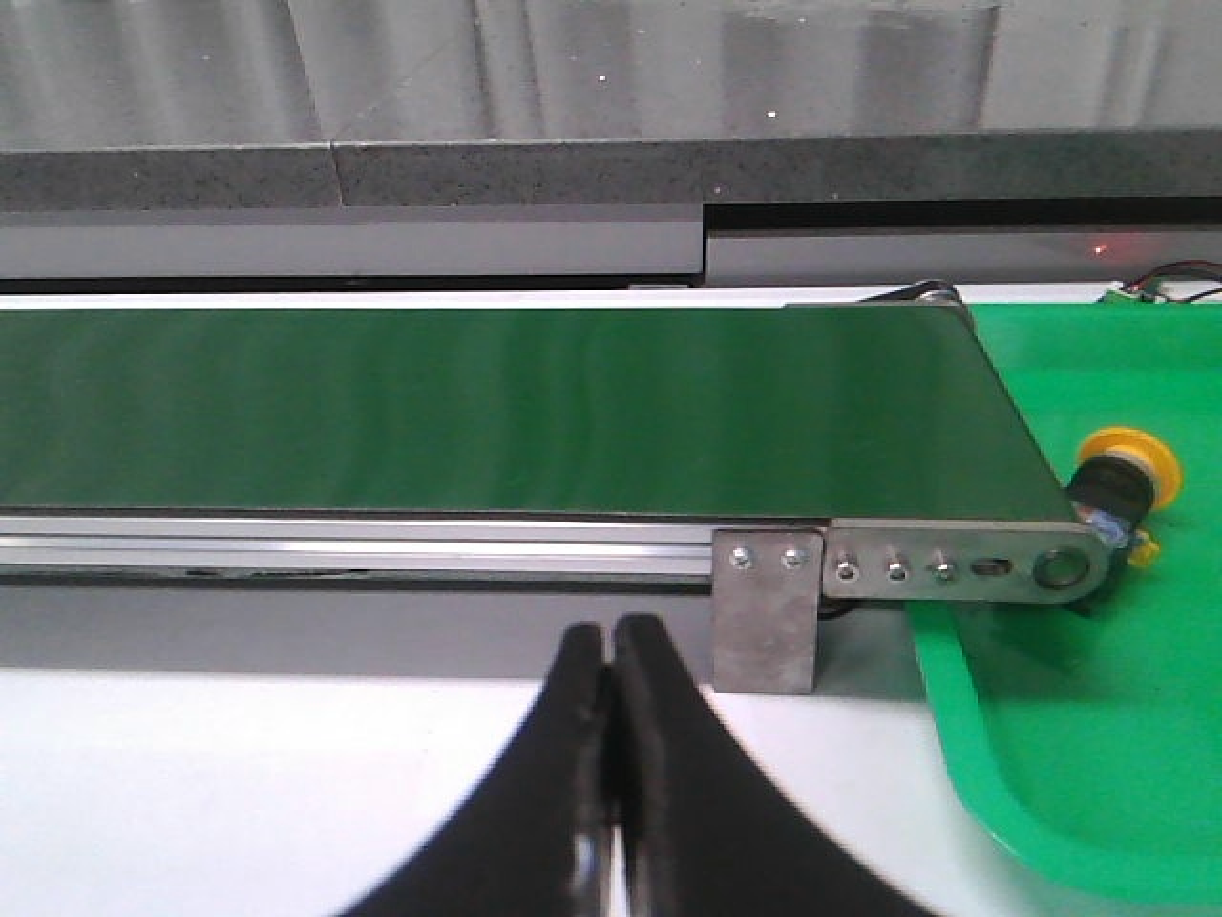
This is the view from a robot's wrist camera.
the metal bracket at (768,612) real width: 0.03 meters
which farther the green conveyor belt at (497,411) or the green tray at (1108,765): the green conveyor belt
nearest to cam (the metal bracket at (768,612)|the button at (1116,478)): the metal bracket
